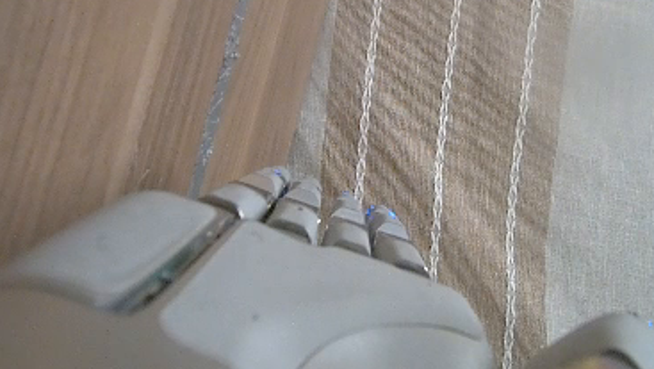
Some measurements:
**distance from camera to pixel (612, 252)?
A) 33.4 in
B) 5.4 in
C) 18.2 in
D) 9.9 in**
C

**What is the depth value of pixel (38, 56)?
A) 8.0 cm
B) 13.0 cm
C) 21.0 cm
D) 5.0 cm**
B

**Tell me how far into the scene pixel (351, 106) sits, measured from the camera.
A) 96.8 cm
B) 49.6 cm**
B

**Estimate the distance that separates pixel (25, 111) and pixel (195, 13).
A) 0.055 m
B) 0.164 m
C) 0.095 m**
C

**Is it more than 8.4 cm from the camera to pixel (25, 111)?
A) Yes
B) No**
A

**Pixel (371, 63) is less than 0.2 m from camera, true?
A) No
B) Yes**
A

